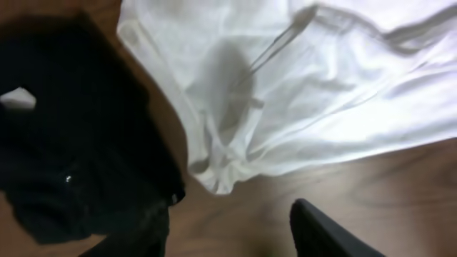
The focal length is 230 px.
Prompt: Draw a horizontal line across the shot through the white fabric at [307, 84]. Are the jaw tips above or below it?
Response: Below

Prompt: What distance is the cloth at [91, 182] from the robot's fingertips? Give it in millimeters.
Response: ~184 mm

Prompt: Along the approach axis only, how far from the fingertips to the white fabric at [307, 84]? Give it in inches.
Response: ~5.6 in

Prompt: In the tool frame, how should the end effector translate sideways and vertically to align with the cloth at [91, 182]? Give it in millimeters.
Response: 133 mm to the left; 71 mm down

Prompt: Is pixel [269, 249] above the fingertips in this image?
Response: No

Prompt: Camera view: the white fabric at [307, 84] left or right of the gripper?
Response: Right

